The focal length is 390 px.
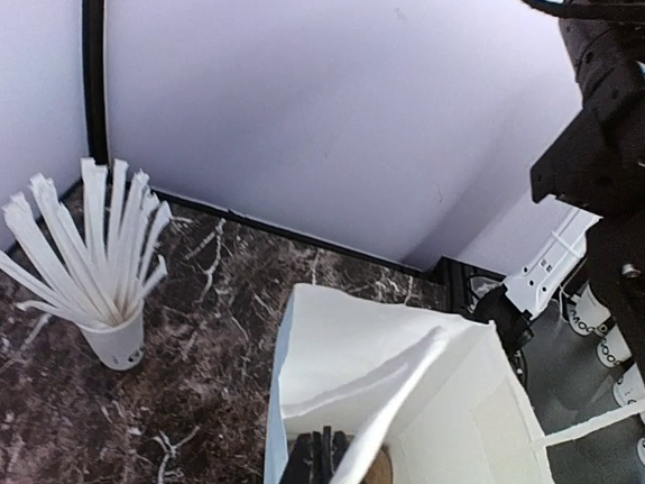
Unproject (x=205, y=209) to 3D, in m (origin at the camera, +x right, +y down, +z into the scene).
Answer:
(-0.219, -0.061, 0.701)

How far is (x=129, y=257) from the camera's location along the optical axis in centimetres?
36.5

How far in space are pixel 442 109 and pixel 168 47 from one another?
457mm

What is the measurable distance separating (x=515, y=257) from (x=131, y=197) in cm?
67.9

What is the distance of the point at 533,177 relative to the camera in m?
0.121

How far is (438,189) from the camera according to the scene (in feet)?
2.101

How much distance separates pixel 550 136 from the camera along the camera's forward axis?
537mm

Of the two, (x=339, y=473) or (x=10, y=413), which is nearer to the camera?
(x=339, y=473)

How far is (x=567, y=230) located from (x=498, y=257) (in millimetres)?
337

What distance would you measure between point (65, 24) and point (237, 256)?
0.499m

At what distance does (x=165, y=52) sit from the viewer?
0.558 m

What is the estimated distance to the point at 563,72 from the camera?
1.530ft

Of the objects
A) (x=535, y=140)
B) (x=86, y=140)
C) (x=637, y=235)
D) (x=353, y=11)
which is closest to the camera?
(x=637, y=235)

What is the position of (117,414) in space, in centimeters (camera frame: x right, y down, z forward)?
(-23.7, 20.0, 37.1)

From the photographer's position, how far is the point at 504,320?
1.456 feet

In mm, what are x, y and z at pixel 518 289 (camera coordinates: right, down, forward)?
(243, 58, 433)

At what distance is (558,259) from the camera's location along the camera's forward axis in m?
0.393

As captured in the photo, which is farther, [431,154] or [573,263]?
[431,154]

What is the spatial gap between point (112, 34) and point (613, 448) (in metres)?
1.133

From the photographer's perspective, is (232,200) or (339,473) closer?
(339,473)

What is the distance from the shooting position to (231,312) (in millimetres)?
523

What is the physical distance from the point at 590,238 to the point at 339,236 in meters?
0.636

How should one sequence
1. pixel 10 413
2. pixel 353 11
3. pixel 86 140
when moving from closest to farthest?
pixel 10 413
pixel 353 11
pixel 86 140
